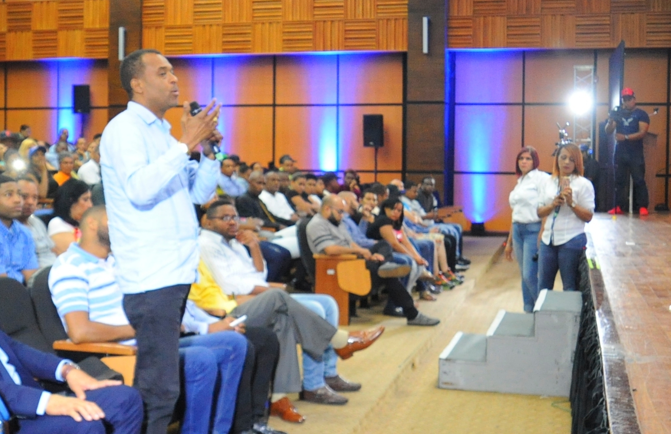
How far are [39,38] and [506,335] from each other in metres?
10.7

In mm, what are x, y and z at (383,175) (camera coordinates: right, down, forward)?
(680, -600, 12260)

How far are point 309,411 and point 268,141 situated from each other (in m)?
8.83

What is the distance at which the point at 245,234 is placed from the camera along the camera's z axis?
186 inches

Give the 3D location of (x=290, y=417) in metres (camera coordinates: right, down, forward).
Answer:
(-0.21, 0.93, 3.99)

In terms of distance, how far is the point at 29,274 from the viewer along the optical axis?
394 cm

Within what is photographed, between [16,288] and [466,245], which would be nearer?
[16,288]

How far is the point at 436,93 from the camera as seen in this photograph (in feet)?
38.8

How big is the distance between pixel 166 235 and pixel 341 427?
68.3 inches

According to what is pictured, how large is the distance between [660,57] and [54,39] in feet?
29.2

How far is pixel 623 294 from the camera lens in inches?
123

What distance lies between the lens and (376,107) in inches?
483

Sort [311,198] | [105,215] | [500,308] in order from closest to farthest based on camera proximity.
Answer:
[105,215] < [500,308] < [311,198]

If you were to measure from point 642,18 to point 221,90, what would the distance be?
5.98 metres

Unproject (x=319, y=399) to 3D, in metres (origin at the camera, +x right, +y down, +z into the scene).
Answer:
(-0.08, 0.91, 4.32)

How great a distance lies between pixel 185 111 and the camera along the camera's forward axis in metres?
2.45

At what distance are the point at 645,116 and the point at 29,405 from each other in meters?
9.64

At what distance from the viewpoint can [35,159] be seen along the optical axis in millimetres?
7960

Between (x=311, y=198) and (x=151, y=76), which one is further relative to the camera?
(x=311, y=198)

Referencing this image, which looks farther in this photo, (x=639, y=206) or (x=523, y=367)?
(x=639, y=206)

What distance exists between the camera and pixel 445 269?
8.46m

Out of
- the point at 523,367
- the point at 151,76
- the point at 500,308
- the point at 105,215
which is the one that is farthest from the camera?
the point at 500,308

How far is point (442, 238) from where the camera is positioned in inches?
334
